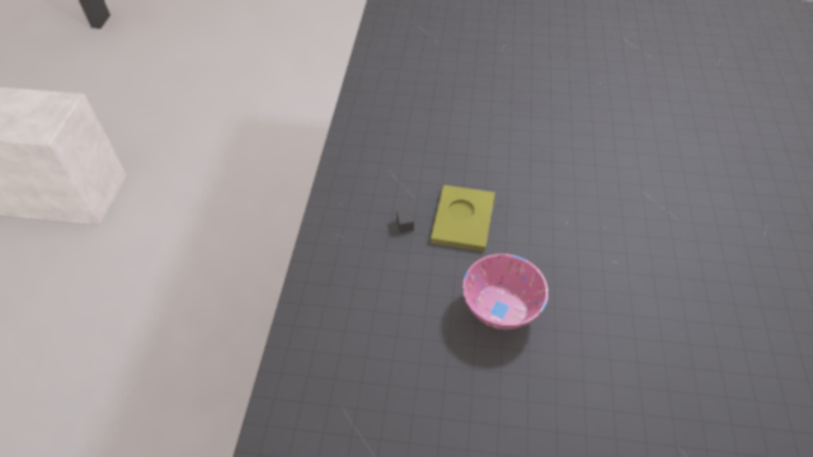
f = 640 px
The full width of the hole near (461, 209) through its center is 36 millimeters.
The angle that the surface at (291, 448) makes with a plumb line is 90°.
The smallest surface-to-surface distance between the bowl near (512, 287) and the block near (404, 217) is 116 millimeters.
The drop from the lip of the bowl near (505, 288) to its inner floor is 38 millimeters.
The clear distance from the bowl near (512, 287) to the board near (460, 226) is 48 millimeters.
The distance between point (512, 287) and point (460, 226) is 112 millimeters.
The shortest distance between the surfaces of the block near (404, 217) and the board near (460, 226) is 26 millimeters.
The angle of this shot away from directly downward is 38°.
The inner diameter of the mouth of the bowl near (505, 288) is 95 millimeters.
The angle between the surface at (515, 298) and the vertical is 89°.
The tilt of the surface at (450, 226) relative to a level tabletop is 1°.
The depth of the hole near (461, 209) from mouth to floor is 7 millimeters.
